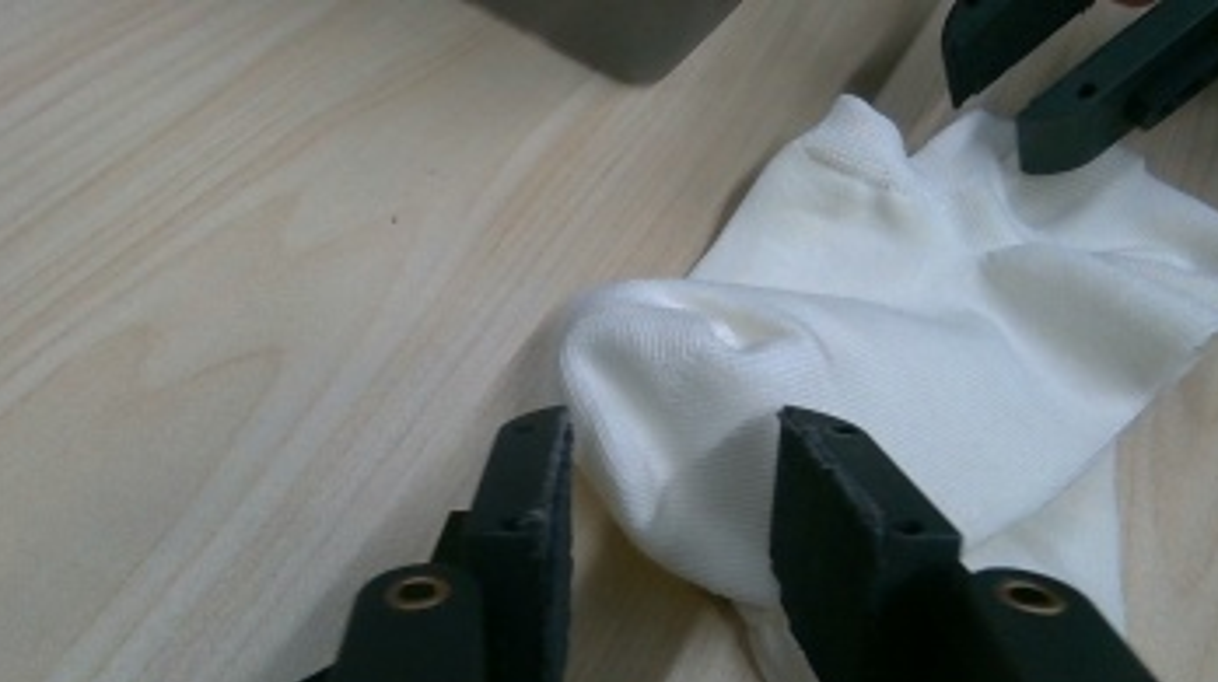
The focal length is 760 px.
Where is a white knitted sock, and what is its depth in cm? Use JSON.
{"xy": [957, 302], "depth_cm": 14.4}
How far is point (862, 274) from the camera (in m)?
0.148
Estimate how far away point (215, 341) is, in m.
0.135
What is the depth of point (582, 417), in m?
0.103
